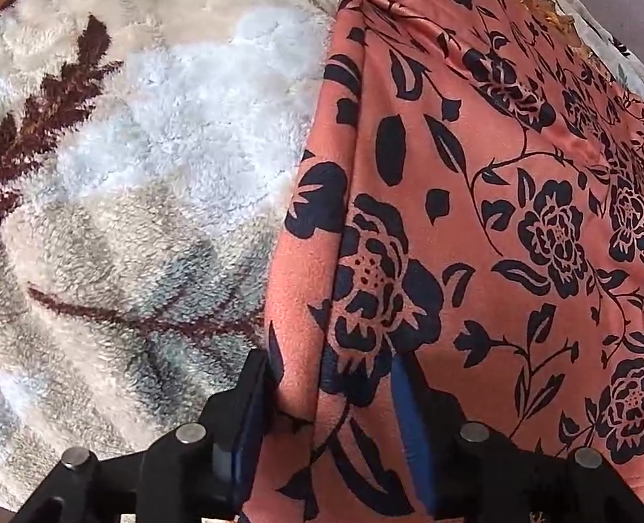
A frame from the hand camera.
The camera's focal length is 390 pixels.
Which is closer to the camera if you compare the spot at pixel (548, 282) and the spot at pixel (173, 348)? The spot at pixel (173, 348) is nearer the lens.
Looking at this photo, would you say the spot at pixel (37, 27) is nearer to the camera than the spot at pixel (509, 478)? nope
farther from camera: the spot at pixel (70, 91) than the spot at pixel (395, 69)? nope
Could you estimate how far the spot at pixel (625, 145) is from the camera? I'd say 295 mm.
